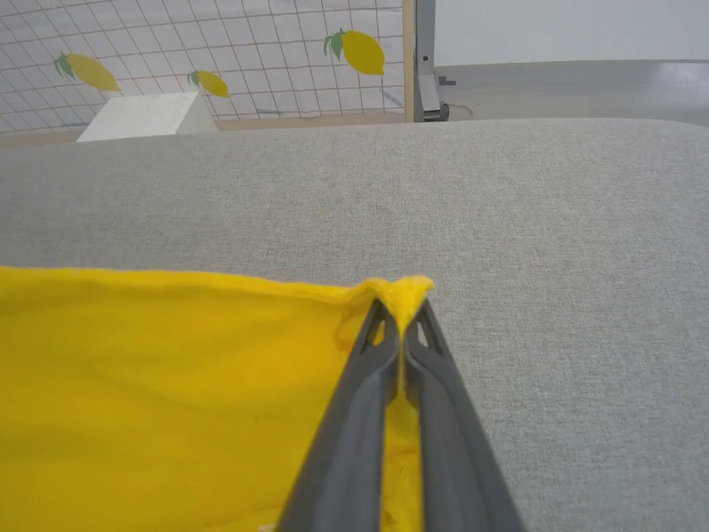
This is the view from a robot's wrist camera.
(1) Give me the depth of the surface at (x=473, y=223).
Solution: about 0.249 m
(2) How far off is the surface at (x=9, y=291) from whoever took this picture?
Solution: about 0.232 m
(3) What's the range from the camera to the surface at (x=122, y=339)?
Solution: about 0.212 m
(4) How far back from the lens is the surface at (x=52, y=485)?
Solution: about 0.178 m
(5) So how far away from us is the surface at (x=596, y=204) in this picture?
Solution: about 0.249 m
(6) From the camera's point of view, is the surface at (x=243, y=510) more than 0.41 m away?
Solution: nope
(7) Could you tell me how far apart the surface at (x=122, y=339) and the surface at (x=385, y=58) really are?
Solution: about 0.694 m
